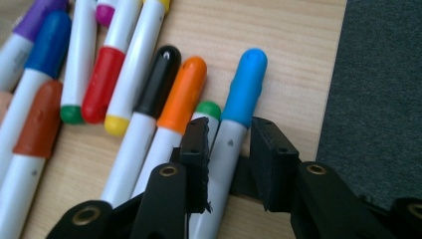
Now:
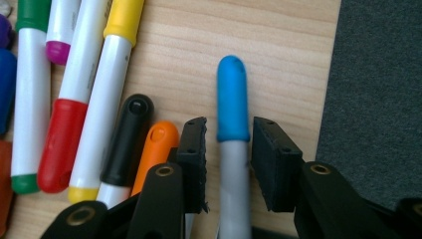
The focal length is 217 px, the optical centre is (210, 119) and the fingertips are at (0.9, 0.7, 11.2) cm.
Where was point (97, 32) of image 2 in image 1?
out of view
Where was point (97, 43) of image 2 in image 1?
[136, 6]
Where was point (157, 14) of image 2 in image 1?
out of view
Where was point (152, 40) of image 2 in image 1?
[183, 8]
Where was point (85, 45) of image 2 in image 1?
[127, 5]
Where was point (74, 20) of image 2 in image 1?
out of view
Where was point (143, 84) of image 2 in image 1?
[173, 42]
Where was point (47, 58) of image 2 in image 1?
[95, 18]
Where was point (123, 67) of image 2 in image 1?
[157, 26]
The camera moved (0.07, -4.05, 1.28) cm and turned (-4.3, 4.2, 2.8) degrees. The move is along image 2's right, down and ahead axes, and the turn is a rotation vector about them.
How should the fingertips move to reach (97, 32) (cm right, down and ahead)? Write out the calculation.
In image 1: out of view, so can't triangulate
Depth ≈ 12.3 cm
Right of the camera = (x − centre x) × depth ÷ focal length = (97 − 210) × 12.3 ÷ 217 = -6.4 cm
Down from the camera = (y − centre y) × depth ÷ focal length = (32 − 119) × 12.3 ÷ 217 = -4.9 cm
Offset = (right, down, depth) − fingertips = (-6.4, -4.9, 12.3) − (0.9, 0.7, 11.2) = (-7.3, -5.6, 1.1) cm
Is that point where the fingertips would close? no
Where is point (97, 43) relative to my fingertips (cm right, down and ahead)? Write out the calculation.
In image 1: (136, 6)
Lens distortion: small
Corrected for the turn = (136, 6) rotated by (4.3, -4.2, -2.8) degrees = (108, -15)
Parallax in y = -15 − 43 = -58 px
Pixels from centre = -15 − 119 = -134 px
Depth = (focal length × move down − pixels from centre × move ahead) ÷ parallax = (217 × (-4.05) − (-134) × 1.28) ÷ (-58) = (-878.85 − (-171.52)) ÷ (-58) = -707.33 ÷ (-58) = 12.2 cm
Right of the camera = (x − centre x) × depth ÷ focal length = (97 − 210) × 12.2 ÷ 217 = -6.4 cm
Down from the camera = (y − centre y) × depth ÷ focal length = (43 − 119) × 12.2 ÷ 217 = -4.3 cm
Offset = (right, down, depth) − fingertips = (-6.4, -4.3, 12.2) − (0.9, 0.7, 11.2) = (-7.3, -5.0, 1.0) cm
Is that point where the fingertips would close? no
